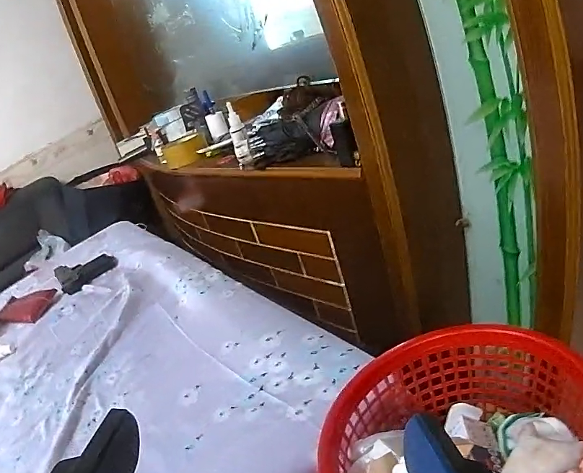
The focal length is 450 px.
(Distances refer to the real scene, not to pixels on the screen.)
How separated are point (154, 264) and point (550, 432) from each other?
64.3 cm

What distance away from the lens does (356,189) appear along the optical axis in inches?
24.14

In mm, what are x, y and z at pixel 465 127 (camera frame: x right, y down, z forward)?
(242, -158, 578)

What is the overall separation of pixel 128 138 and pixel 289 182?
3.498 feet

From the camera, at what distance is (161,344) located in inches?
20.33

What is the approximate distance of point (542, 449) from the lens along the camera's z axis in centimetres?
23.3

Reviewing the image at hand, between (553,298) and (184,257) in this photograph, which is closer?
(553,298)

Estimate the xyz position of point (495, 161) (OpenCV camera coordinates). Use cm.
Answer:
(28.0, -11.0, 56.3)

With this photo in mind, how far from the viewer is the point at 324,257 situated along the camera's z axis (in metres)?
0.760

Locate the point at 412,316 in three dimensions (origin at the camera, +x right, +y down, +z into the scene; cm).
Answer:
(18.7, 12.0, 65.7)

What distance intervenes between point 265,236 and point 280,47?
375 millimetres

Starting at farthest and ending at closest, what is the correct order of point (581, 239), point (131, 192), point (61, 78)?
1. point (61, 78)
2. point (131, 192)
3. point (581, 239)

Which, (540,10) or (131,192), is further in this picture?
(131,192)

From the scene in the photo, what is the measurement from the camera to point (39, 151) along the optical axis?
1784mm

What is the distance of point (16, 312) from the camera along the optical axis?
0.736 meters

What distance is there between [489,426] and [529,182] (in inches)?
13.41

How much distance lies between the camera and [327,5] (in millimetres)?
478

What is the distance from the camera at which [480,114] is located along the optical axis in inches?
21.51

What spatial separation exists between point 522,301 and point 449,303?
12.3 centimetres

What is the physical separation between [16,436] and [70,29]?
166.8 centimetres

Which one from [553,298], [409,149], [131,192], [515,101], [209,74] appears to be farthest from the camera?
[131,192]

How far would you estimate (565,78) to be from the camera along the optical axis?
0.302 metres

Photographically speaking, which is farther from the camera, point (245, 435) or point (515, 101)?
point (515, 101)
